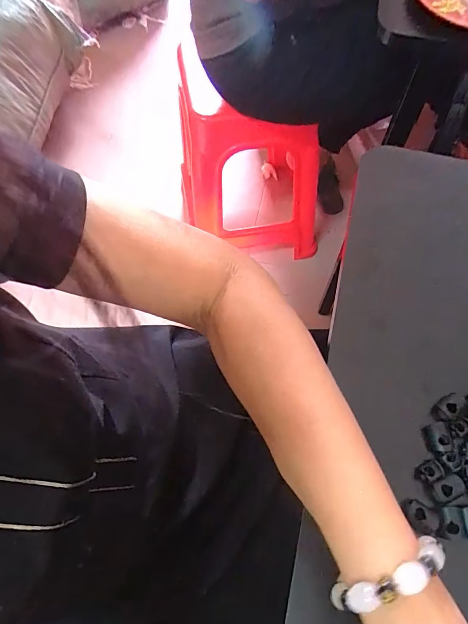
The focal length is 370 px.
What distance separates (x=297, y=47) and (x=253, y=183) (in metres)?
0.695

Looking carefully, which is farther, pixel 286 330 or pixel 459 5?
pixel 459 5

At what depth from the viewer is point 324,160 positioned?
1.052 metres

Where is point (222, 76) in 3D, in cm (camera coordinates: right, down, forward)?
(-1.6, -41.5, 70.8)

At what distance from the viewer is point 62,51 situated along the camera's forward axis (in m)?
1.242

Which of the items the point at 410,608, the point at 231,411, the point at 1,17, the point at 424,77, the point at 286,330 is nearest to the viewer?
the point at 410,608

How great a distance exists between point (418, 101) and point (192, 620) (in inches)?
29.45

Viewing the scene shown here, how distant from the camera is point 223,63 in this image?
2.241 ft

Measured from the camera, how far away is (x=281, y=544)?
375mm

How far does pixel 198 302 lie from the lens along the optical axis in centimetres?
23.3

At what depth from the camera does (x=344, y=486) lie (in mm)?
162

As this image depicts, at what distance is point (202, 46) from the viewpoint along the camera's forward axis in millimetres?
674

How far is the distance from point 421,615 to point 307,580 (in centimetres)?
26.6

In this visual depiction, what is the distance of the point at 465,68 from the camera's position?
19.47 inches

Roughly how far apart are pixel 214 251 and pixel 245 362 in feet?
0.249

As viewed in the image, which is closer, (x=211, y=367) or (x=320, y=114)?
(x=211, y=367)

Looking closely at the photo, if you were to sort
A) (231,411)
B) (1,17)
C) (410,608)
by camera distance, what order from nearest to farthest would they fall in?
(410,608) < (231,411) < (1,17)

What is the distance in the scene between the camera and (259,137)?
0.796 m

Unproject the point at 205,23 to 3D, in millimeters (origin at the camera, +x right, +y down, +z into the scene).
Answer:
(-40, -455, 641)

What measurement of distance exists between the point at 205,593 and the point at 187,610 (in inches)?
1.03

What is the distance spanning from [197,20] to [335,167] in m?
0.552

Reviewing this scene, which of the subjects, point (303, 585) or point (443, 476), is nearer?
point (443, 476)

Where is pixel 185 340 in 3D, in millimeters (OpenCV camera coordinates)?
(-69, 46, 550)
